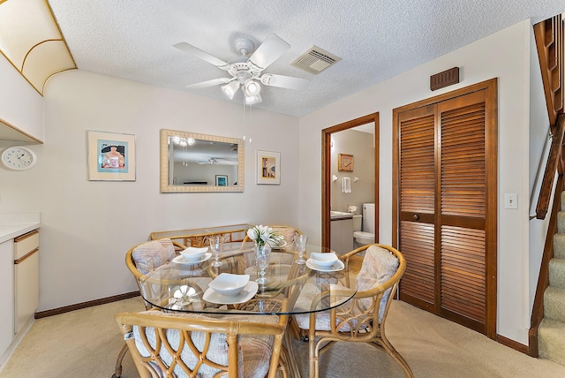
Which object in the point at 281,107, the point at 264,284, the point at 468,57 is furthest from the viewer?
the point at 281,107

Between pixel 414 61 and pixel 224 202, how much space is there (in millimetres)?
2786

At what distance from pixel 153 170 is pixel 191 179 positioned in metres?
0.45

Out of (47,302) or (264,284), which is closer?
(264,284)

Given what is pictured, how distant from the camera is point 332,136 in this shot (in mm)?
4828

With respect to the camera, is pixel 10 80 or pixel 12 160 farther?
pixel 12 160

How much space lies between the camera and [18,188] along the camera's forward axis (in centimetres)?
231

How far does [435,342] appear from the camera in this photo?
1.99 m

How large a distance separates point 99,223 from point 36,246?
0.51 metres

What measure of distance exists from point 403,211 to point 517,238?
0.95 m

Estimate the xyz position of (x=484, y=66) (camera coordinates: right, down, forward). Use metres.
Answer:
(1.71, -1.04, 2.08)

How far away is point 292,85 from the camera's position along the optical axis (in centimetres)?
210

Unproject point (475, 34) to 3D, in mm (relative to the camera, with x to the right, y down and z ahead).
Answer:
(1601, -1279, 2039)

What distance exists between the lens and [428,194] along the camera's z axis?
2490mm

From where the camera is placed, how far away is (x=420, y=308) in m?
2.54

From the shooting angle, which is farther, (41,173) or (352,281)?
(41,173)

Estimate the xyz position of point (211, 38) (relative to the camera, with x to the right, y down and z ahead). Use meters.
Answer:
(-0.59, -1.25, 2.04)

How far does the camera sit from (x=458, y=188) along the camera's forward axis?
7.42 feet

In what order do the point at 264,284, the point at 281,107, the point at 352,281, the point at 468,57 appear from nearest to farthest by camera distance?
the point at 264,284 → the point at 352,281 → the point at 468,57 → the point at 281,107

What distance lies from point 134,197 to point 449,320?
11.6ft

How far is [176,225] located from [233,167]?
1096mm

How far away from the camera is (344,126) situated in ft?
11.3

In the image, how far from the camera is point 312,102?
355 centimetres
